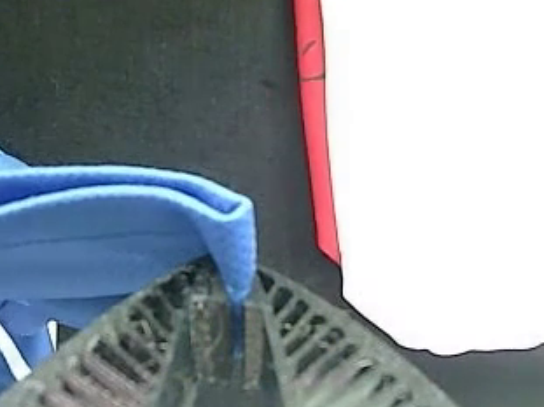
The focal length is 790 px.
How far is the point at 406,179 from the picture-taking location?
29.7 cm

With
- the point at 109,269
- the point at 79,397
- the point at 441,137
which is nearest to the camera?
the point at 79,397

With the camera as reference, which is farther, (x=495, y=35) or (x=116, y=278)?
(x=495, y=35)

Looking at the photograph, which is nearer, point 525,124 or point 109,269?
point 109,269

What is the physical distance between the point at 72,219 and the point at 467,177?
0.196m

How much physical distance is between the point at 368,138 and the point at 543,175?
0.066m

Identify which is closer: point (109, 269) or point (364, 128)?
point (109, 269)

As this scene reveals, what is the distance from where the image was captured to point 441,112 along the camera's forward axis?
300mm

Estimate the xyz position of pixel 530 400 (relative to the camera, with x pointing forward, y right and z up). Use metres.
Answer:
(0.333, 0.105, -0.080)

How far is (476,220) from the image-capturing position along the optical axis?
0.970 ft

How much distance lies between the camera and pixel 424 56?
30.3cm

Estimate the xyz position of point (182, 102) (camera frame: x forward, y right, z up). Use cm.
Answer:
(32.1, -3.6, 4.1)

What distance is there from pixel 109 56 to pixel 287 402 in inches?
9.66

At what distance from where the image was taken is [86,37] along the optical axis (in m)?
0.318

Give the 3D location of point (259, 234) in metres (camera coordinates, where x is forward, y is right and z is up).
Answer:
(0.322, -0.005, -0.013)

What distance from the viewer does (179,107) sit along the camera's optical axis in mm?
321

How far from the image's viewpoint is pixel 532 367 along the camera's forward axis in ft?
1.096

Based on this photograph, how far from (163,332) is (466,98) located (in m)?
0.217

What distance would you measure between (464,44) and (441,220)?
2.72 inches

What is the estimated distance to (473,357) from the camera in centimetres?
33.1

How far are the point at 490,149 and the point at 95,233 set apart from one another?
199 millimetres

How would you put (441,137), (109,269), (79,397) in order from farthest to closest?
(441,137), (109,269), (79,397)

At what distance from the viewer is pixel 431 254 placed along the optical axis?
29.3cm
